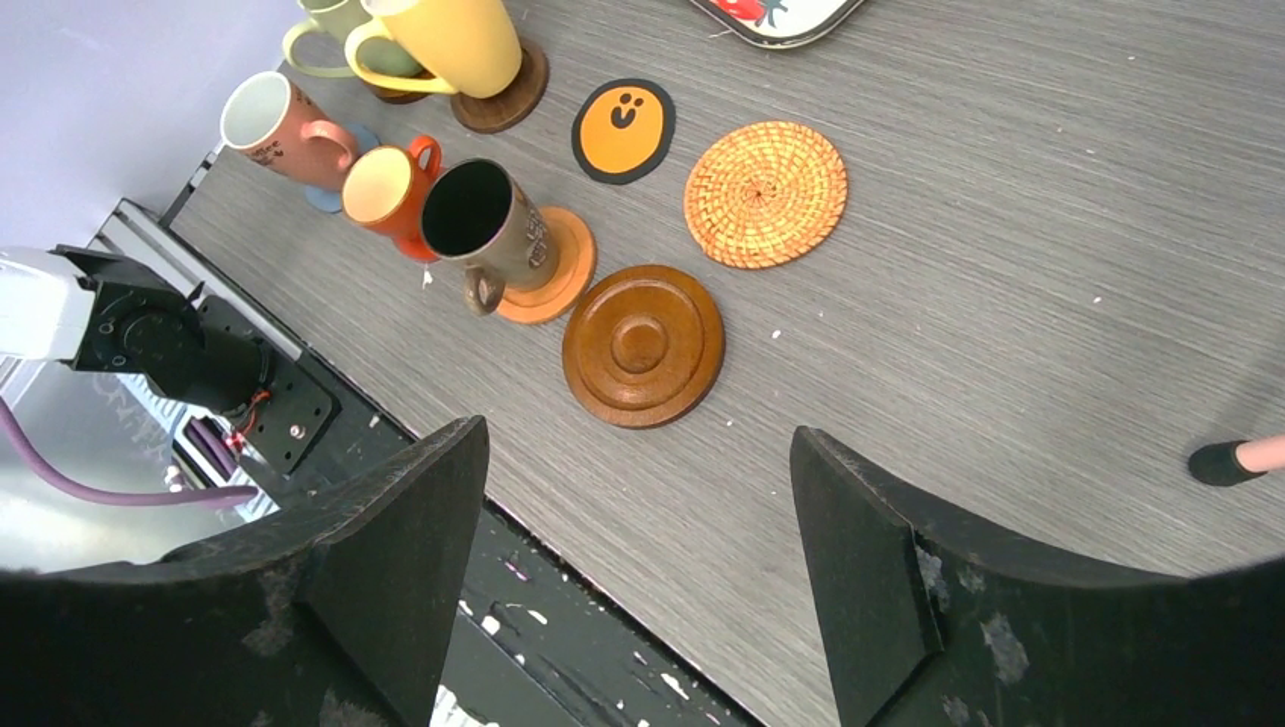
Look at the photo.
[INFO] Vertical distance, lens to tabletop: 38.9 centimeters.
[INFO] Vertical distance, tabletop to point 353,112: 0.0 centimeters.
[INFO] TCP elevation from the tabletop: 25.0 centimeters.
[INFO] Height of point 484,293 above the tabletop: 6.5 centimeters.
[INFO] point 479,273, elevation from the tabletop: 7.9 centimeters.
